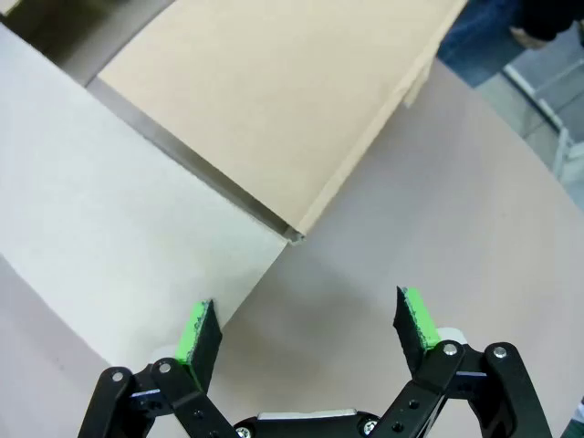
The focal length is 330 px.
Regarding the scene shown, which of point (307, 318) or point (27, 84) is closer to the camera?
point (27, 84)

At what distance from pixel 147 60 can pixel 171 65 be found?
11 millimetres

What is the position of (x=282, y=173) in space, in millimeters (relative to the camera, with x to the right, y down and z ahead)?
(-4, -22, 139)

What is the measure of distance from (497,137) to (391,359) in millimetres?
238

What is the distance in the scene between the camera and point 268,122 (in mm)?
138

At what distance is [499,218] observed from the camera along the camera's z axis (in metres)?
0.27

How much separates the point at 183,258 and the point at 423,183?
211 mm

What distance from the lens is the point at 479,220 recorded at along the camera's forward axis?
270 mm

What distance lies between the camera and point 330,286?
248 millimetres

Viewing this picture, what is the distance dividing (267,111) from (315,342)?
0.576 feet

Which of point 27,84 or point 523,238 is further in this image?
point 523,238

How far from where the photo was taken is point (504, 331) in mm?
262

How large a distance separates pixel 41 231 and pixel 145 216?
61mm

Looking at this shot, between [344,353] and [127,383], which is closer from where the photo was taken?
[127,383]

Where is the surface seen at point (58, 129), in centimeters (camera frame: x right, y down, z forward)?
(-11.9, -4.9, 13.4)

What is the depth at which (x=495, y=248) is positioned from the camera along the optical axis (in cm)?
27.0

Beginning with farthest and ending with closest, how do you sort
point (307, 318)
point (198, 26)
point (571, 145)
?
point (571, 145) > point (307, 318) > point (198, 26)

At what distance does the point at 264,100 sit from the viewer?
13.8cm

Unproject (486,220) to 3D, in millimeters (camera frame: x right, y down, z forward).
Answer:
(179, -5, 271)

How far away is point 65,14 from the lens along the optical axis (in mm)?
244

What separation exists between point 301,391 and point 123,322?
15.8 centimetres

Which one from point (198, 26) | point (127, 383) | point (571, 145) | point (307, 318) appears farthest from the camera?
point (571, 145)

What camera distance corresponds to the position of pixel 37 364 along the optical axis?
0.691ft
